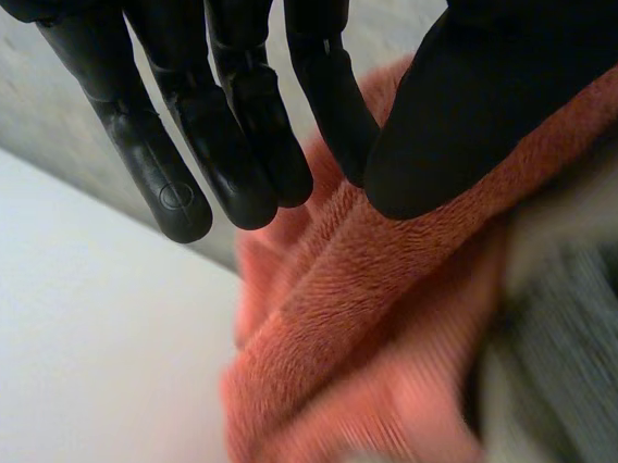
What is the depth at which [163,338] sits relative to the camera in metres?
0.437

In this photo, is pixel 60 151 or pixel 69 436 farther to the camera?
pixel 60 151

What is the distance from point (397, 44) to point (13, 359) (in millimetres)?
498

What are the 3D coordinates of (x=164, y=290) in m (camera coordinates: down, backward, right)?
(0.063, -0.453, -0.154)

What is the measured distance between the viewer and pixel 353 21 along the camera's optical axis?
1.460ft

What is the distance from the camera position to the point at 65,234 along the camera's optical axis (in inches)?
17.89

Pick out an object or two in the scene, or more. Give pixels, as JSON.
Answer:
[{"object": "grey cloth", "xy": [581, 365]}, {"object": "orange towel", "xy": [362, 321]}]

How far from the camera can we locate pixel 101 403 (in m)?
0.404

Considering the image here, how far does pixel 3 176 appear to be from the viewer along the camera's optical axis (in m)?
0.459

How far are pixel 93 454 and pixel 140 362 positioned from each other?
8.9 centimetres

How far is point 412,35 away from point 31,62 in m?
0.411

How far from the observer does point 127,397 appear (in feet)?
1.348

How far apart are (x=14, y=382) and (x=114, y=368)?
0.089 meters

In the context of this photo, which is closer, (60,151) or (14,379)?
(14,379)

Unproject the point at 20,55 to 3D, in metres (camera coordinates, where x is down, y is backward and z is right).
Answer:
(-0.190, -0.447, -0.311)

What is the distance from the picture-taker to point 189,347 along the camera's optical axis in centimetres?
43.9

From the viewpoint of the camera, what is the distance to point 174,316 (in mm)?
447
